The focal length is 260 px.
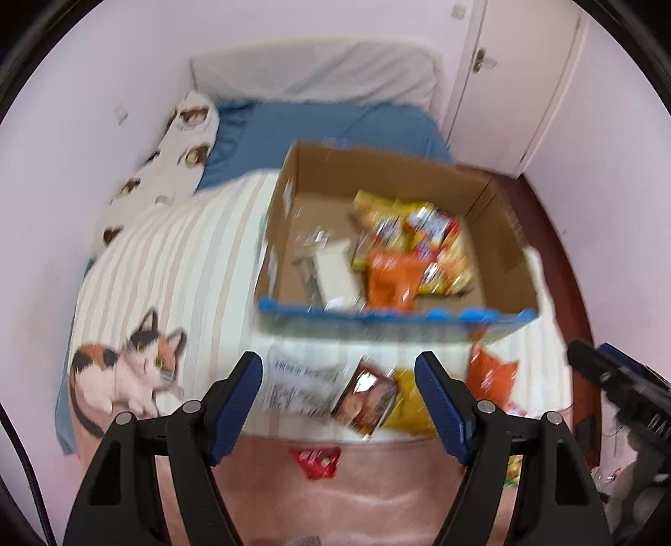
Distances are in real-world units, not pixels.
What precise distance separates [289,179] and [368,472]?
1.329 ft

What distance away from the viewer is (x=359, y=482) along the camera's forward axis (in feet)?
0.846

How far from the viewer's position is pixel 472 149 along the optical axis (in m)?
1.624

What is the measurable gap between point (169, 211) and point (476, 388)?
0.619m

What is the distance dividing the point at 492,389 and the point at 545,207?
2.075 metres

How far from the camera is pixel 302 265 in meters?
0.355

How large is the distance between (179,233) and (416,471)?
0.505 metres

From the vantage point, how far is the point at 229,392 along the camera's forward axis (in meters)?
0.081

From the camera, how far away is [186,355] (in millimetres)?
292

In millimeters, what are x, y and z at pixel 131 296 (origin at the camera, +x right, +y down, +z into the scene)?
(-329, 17, 314)

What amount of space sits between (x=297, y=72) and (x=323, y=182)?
4.270 ft

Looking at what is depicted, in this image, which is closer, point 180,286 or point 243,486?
point 243,486

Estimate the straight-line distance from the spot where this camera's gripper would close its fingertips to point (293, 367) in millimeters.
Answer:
191

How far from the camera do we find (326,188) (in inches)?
15.73

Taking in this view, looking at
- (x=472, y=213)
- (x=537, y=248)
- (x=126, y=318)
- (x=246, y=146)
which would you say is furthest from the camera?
(x=537, y=248)

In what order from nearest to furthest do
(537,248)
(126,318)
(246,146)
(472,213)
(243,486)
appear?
(243,486) < (126,318) < (472,213) < (246,146) < (537,248)

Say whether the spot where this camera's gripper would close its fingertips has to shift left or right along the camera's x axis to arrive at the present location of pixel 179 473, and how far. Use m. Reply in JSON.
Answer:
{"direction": "left", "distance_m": 0.041}

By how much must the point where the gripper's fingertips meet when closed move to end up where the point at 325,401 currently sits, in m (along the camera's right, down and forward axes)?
(-0.016, 0.104, 0.159)

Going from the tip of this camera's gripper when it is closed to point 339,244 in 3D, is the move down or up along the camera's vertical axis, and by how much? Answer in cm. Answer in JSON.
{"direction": "up", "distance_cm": 9.0}

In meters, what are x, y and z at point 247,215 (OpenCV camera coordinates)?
(-0.149, -0.114, 0.394)

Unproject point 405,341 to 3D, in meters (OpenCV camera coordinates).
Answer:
(0.085, 0.071, 0.316)

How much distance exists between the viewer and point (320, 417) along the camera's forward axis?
11.10 inches

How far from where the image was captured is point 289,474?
253mm

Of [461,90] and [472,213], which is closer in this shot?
[472,213]

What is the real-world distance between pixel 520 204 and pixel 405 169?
6.191 feet

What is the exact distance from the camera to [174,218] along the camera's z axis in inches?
15.51
